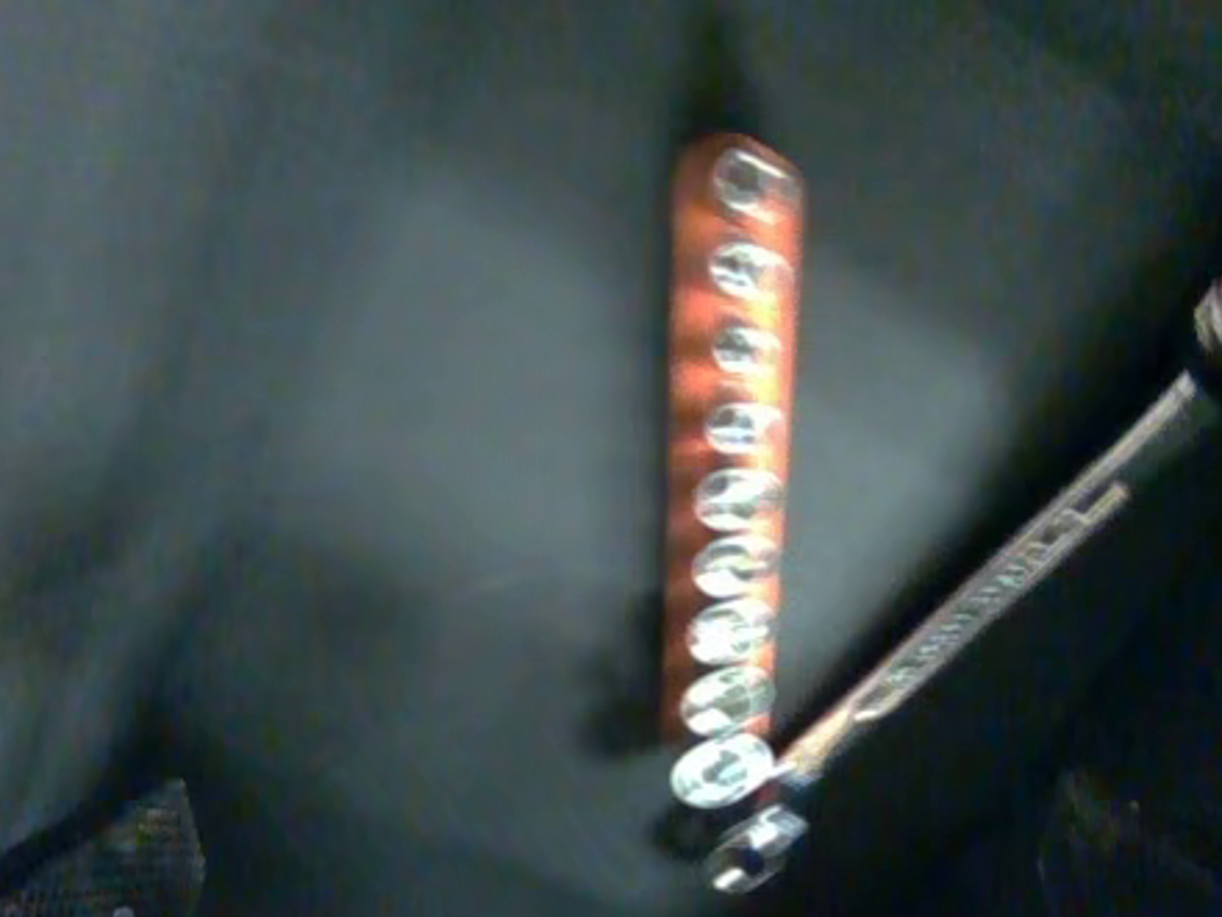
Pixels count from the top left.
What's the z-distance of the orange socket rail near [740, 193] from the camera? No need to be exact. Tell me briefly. The distance from the camera to the orange socket rail near [740, 193] is 14cm.
